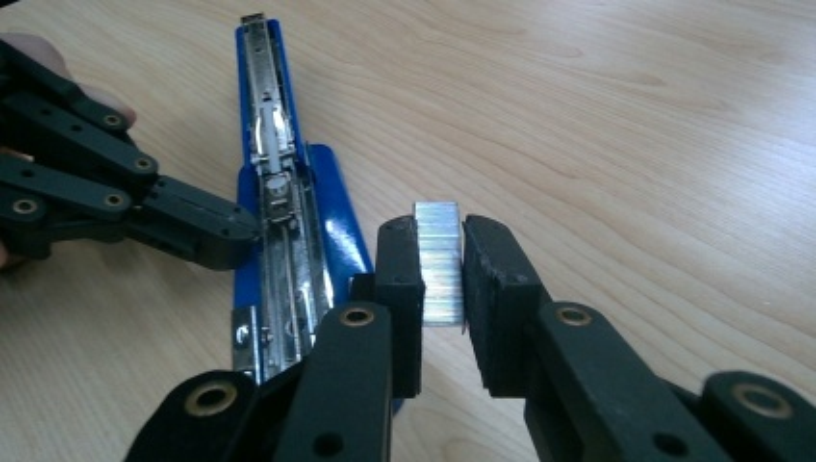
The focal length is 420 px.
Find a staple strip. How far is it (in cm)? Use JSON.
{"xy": [439, 260], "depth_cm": 9.6}
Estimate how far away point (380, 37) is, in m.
0.283
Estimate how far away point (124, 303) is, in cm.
17.8
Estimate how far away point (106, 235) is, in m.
0.142
